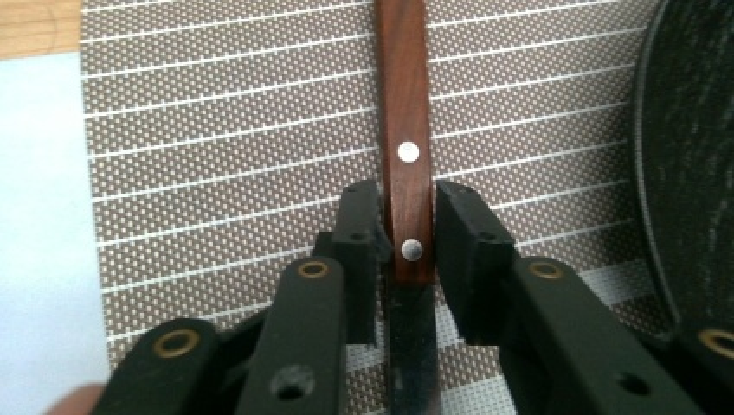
What is the distance between the camera and the spot at pixel column 283, row 263?

~10.8 cm

How far is the spot at pixel column 630, row 127 located from the blade at pixel column 409, row 344?

~8.0 cm

What distance separates the spot at pixel column 437, row 173 from the camera?

~11.7 cm

Point to the brown wooden handle.

column 407, row 130

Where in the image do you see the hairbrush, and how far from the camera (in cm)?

no hairbrush in this image

